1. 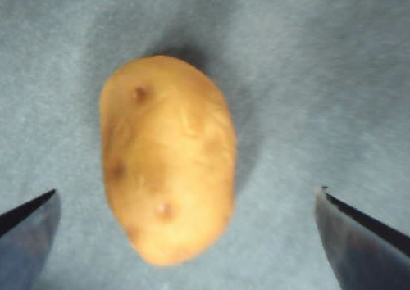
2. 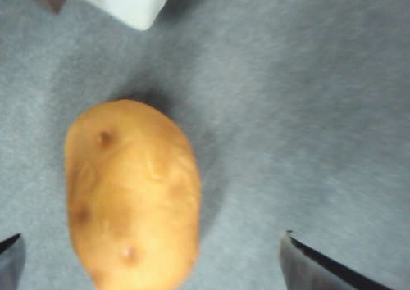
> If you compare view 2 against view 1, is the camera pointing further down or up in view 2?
up
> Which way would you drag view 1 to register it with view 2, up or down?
down
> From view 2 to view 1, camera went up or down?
down
